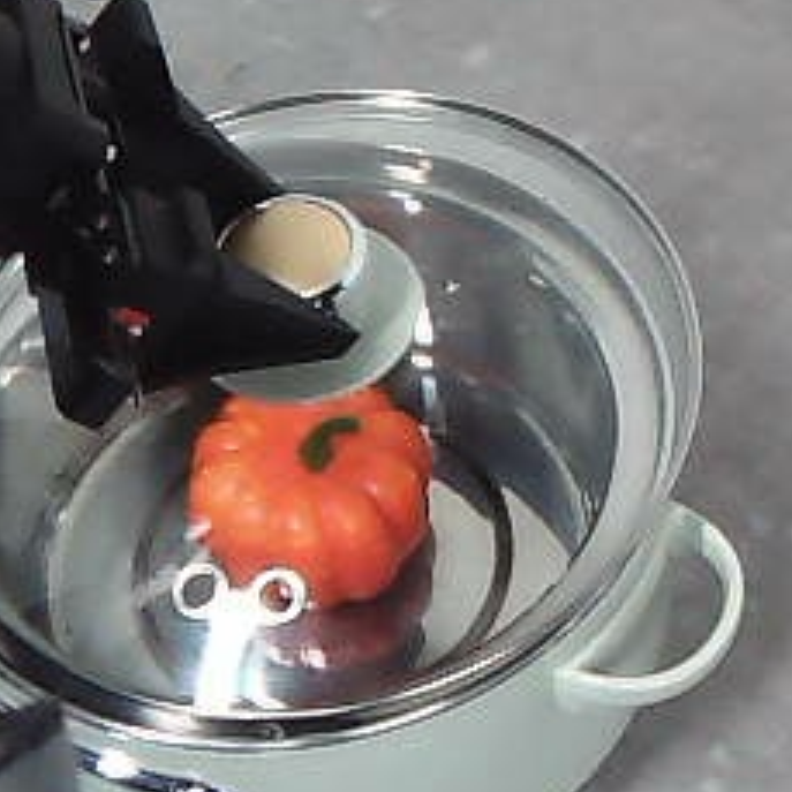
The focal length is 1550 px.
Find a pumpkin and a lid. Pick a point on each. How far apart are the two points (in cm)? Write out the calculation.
Pumpkin: at (309, 489), depth ≈ 50.1 cm
Lid: at (510, 274), depth ≈ 54.6 cm
Offset in the image plane ≈ 9.6 cm
Depth offset = 54.6 − 50.1 = 4.5 cm
Distance = √(offset in the image plane² + depth offset²) = √(9.6² + 4.5²) = 10.6 cm
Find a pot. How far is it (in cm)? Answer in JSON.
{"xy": [295, 755], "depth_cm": 41.9}
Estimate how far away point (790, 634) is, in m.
0.597
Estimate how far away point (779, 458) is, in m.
0.647
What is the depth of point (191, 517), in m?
0.522
